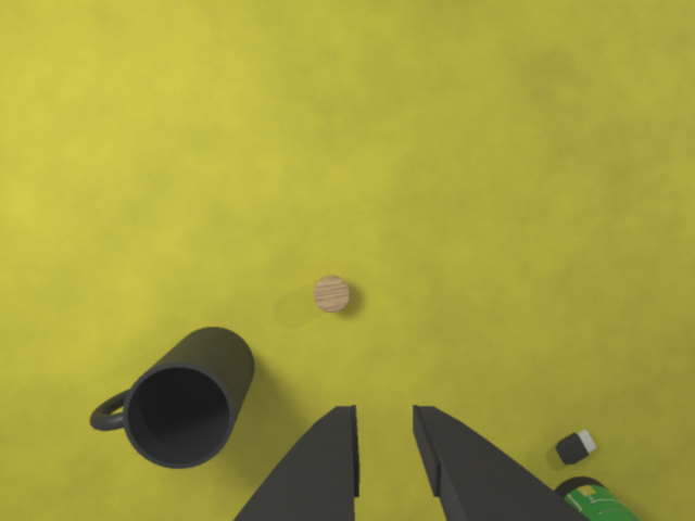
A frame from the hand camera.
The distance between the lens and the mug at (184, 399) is 0.387 m.
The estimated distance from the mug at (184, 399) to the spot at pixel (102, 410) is 0.067 m.
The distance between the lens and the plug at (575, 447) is 0.416 m.
